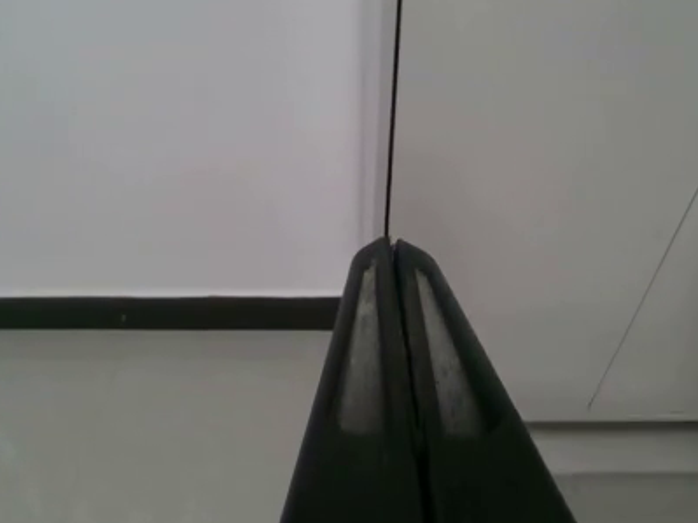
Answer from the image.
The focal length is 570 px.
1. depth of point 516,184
Its depth is about 18.8 inches.
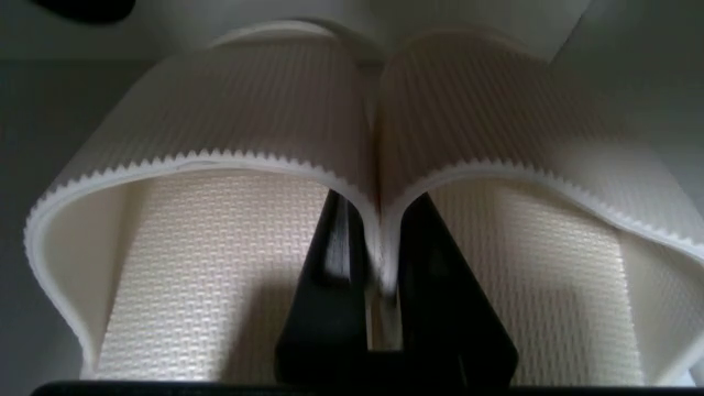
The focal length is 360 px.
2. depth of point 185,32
Its depth is about 7.1 inches.
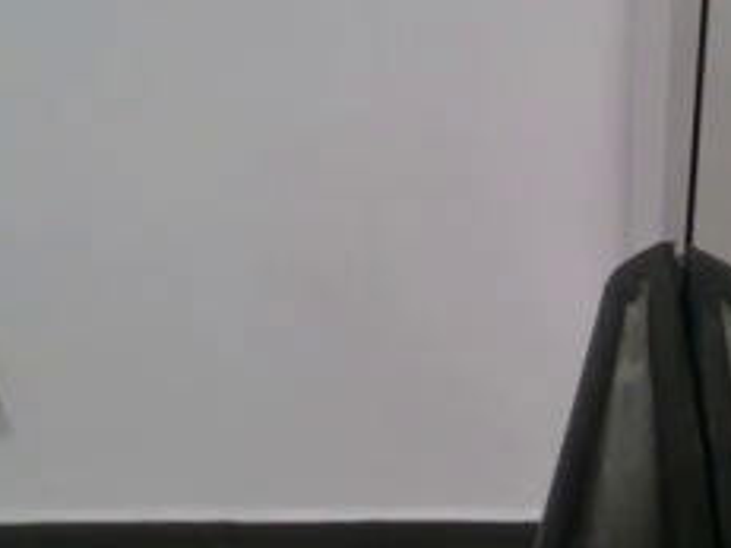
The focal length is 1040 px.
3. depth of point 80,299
Its depth is about 35.4 inches.
